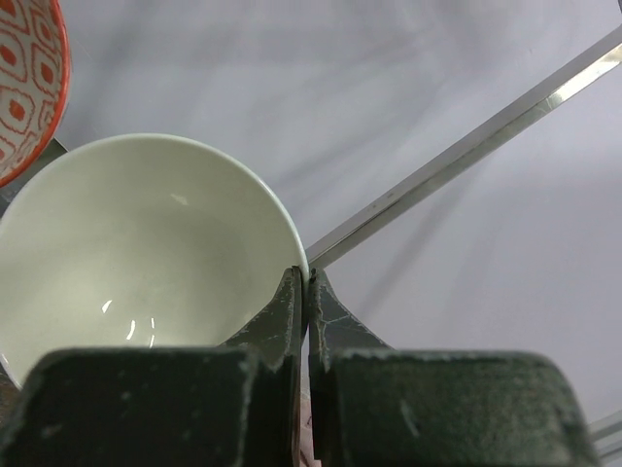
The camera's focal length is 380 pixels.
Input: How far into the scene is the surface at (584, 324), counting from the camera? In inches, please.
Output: 15.1 inches
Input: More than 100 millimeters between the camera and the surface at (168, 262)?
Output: yes
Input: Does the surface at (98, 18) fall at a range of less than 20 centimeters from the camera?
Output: no
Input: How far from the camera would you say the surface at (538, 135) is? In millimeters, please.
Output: 297 millimeters
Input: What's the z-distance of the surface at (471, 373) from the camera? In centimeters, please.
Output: 3.3 centimeters
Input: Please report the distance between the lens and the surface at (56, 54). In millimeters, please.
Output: 161 millimeters
